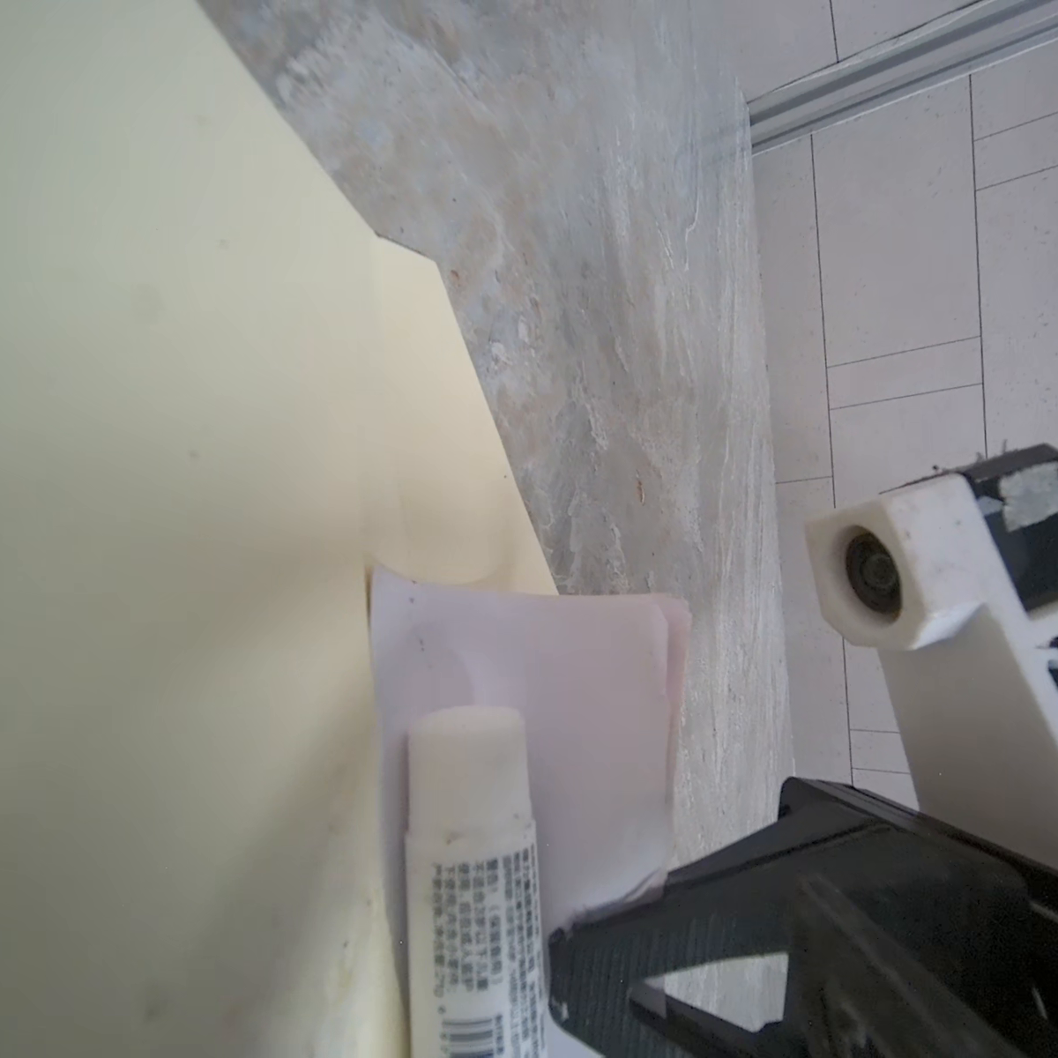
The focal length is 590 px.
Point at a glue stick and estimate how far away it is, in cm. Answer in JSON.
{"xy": [468, 871], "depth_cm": 10.6}
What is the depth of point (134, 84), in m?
0.08
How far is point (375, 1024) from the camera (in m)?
0.11
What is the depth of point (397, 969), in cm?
11.5
